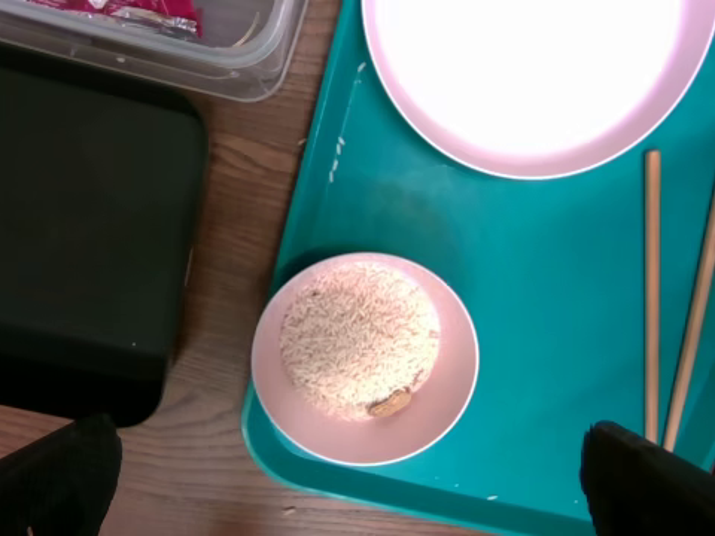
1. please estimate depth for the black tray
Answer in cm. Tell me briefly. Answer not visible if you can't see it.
Somewhere near 27.8 centimeters.
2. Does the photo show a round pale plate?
Yes.
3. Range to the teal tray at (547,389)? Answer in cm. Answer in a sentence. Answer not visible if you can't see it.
The camera is 31.4 centimeters from the teal tray at (547,389).
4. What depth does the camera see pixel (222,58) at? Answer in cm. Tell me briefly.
Roughly 26.2 centimeters from the viewpoint.
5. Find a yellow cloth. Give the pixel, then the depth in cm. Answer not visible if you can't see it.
not visible
